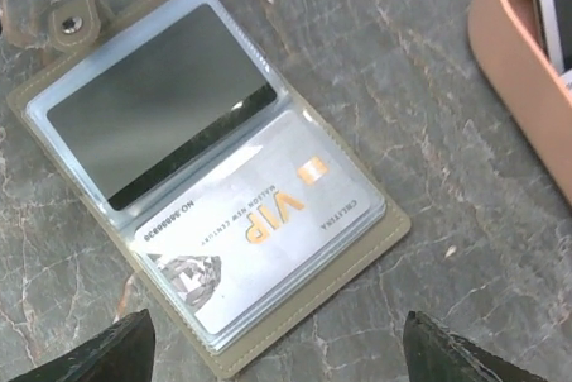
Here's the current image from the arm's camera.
- Would the fingertips move past the card holder near column 236, row 201 with the gripper advancing 180 mm? Reply YES or NO.
- YES
- Are the fingertips left or right of the card holder near column 236, row 201 from this viewpoint?
- right
